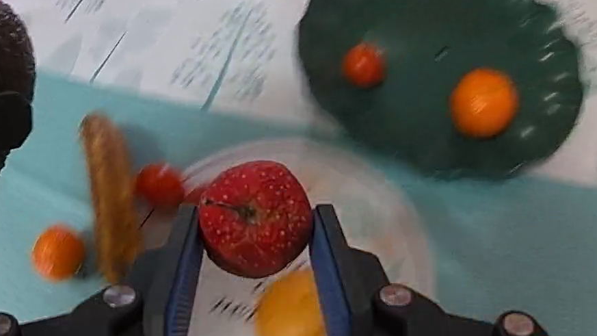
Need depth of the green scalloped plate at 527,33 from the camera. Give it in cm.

30.3 cm.

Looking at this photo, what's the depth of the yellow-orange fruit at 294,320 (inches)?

7.1 in.

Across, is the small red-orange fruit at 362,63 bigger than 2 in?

No.

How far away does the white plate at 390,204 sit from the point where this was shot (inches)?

10.1 in.

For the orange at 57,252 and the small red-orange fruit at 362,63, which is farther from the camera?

The small red-orange fruit.

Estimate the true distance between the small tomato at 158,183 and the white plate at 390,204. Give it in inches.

6.0 in.

